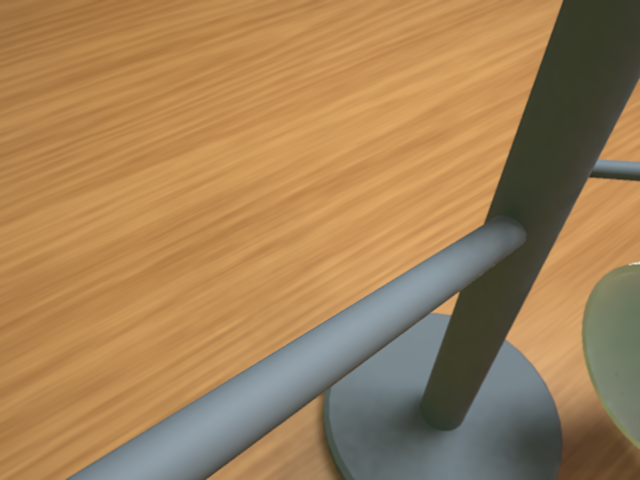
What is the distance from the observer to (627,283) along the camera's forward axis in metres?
0.237

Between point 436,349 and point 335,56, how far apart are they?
351 mm

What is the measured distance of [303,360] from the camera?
11.4 cm

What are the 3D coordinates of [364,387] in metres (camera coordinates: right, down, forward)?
(0.026, 0.085, 0.327)

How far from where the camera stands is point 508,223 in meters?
0.183

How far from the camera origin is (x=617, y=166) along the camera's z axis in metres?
0.173

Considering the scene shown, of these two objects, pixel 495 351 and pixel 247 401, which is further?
pixel 495 351

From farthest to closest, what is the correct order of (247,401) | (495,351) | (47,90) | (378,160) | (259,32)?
(259,32)
(47,90)
(378,160)
(495,351)
(247,401)

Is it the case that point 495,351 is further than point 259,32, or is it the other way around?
point 259,32

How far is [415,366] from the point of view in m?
0.337

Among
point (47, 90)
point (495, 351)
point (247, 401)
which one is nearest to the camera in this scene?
point (247, 401)

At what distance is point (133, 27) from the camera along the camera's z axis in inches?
24.00

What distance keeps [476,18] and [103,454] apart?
57.2 centimetres

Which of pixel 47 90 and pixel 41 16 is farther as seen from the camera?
pixel 41 16

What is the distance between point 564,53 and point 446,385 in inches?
6.98

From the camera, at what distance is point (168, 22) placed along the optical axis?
61.8 centimetres

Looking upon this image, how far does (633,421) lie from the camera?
0.235 meters

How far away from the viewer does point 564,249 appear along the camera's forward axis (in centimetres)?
41.7

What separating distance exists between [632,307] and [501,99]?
33.3cm

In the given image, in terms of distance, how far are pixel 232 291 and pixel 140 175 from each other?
0.467 ft

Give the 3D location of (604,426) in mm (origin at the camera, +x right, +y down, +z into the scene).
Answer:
(165, 108, 329)

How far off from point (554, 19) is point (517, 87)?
152mm

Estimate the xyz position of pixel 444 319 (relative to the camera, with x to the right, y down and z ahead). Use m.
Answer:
(0.079, 0.050, 0.359)
